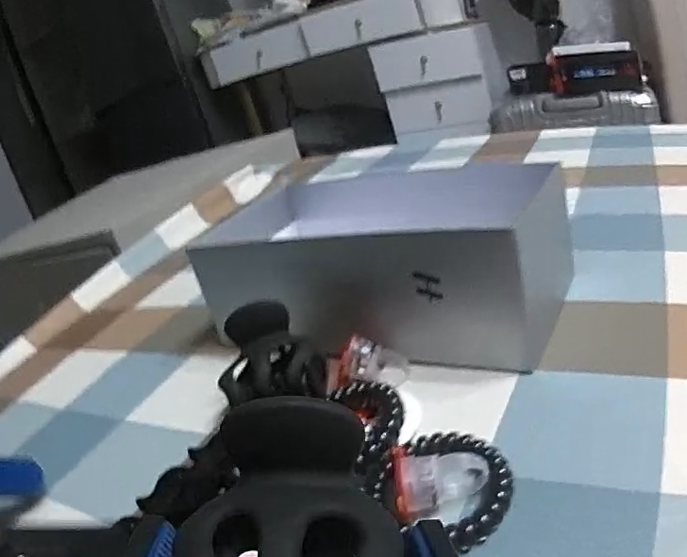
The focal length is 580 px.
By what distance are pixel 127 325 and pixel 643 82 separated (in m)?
1.441

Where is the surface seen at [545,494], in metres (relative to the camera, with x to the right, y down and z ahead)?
(0.067, 0.067, 0.171)

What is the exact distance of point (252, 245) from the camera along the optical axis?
11.23 inches

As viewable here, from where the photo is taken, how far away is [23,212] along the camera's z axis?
2.760 metres

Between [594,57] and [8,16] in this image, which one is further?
[8,16]

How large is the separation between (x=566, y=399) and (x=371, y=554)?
5.41 inches

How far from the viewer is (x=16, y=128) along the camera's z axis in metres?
2.522

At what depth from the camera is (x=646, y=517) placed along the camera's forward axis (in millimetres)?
149

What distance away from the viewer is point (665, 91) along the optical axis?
142.9 cm

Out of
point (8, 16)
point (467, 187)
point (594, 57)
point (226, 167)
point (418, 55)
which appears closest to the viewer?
point (467, 187)

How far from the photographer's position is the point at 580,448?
186mm

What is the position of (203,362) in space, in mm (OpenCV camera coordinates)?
(-80, 47, 322)

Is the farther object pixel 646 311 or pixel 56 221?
pixel 56 221

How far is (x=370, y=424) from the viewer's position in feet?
0.717

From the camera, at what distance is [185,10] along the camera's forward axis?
79.93 inches

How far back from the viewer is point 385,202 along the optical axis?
1.138ft

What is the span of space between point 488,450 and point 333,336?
0.384 ft

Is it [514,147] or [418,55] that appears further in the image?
[418,55]

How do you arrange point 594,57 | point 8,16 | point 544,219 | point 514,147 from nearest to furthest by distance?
point 544,219, point 514,147, point 594,57, point 8,16

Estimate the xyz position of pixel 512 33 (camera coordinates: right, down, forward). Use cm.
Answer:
(61.5, -90.4, 192.1)

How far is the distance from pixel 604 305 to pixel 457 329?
8.4cm

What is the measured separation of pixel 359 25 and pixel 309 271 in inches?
65.21

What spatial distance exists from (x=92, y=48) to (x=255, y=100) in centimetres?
71.1
